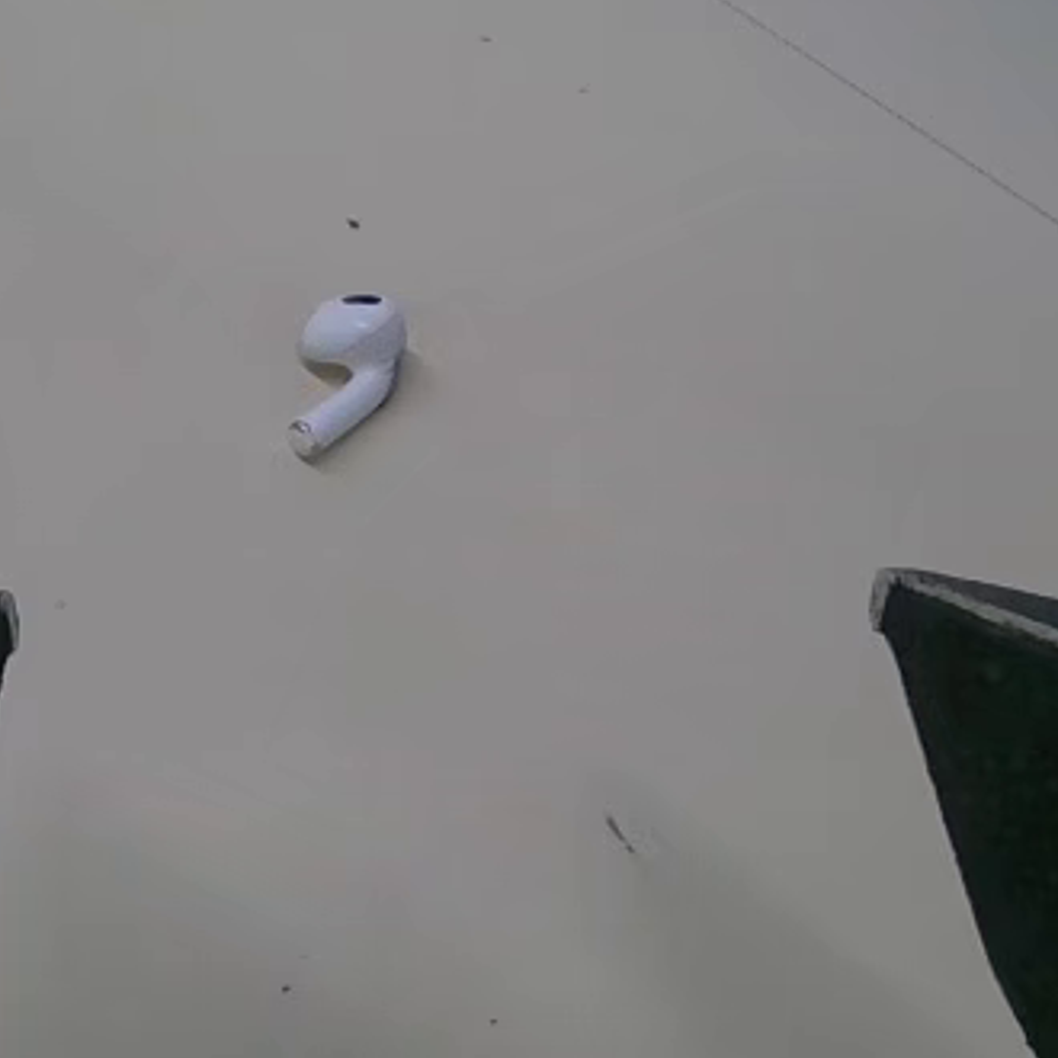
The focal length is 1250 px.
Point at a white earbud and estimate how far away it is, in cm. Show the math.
Pixel: (357, 331)
Endpoints: (341, 436), (360, 296)
Span in pixels = √((360 - 341)² + (436 - 296)²) = 141 px
Actual span ≈ 2.3 cm
Distance = focal length · actual span / span in pixels = 1250 · 2.3 / 141 = 20.4 cm
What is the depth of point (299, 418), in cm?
20.0
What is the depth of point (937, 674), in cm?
9.5
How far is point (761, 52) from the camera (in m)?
0.299
